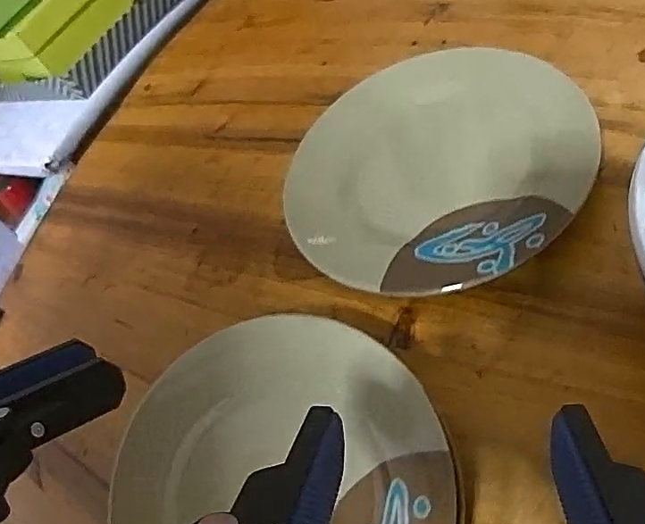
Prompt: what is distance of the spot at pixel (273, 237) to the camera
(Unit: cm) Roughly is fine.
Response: ~28 cm

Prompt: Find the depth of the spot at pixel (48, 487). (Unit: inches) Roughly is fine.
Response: ~11 in

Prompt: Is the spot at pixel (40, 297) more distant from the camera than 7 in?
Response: Yes

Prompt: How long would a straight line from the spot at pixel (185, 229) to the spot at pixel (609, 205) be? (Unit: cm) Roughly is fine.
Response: ~23 cm

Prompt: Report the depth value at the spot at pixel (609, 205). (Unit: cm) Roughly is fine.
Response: ~21 cm

